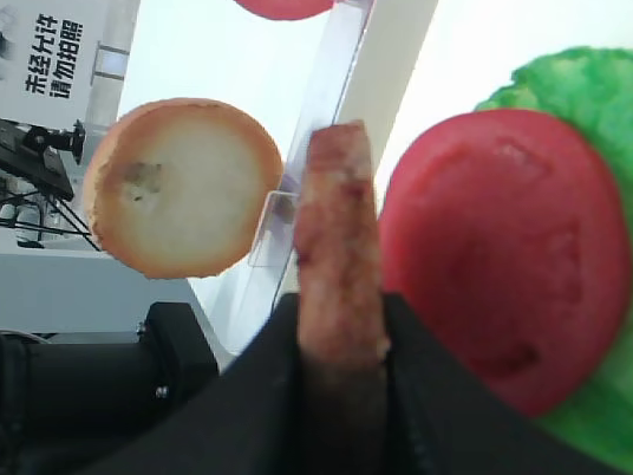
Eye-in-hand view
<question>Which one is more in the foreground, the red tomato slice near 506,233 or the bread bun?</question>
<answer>It looks like the red tomato slice is nearer.</answer>
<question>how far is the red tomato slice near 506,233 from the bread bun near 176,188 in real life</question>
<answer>Straight line: 18 cm.</answer>
